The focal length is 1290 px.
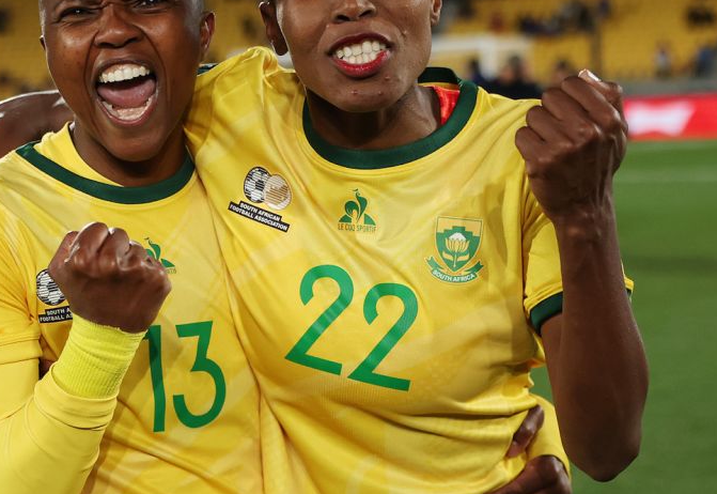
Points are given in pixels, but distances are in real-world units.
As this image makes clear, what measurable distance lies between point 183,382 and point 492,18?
3390 cm

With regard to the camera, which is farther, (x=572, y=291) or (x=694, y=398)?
(x=694, y=398)

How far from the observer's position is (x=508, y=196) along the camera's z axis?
2.35m

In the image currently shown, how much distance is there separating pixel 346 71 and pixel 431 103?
0.29 meters

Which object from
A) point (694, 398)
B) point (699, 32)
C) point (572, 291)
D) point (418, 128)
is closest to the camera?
point (572, 291)

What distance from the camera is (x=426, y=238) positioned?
7.72 ft

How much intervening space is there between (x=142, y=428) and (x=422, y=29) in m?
0.91

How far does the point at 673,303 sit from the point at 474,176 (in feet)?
24.4

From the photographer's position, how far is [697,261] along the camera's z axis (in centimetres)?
1149

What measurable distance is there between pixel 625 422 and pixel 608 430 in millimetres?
30

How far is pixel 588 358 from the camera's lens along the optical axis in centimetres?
211

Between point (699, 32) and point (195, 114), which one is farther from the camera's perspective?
point (699, 32)

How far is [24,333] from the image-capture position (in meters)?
2.24

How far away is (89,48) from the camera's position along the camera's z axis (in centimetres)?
235

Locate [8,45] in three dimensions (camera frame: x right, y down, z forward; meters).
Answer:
(-10.36, -5.95, 37.40)

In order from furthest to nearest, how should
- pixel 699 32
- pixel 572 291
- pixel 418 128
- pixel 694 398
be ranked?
pixel 699 32
pixel 694 398
pixel 418 128
pixel 572 291

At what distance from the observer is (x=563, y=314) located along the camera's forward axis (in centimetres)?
215

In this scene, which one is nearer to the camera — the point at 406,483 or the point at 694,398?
the point at 406,483

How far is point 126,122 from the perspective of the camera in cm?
238

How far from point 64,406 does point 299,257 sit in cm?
55

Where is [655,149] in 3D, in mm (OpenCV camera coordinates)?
(5691, -1885, 25145)

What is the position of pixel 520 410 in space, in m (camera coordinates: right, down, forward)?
(0.31, 0.31, 2.52)

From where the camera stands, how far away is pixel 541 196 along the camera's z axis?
2.05 m
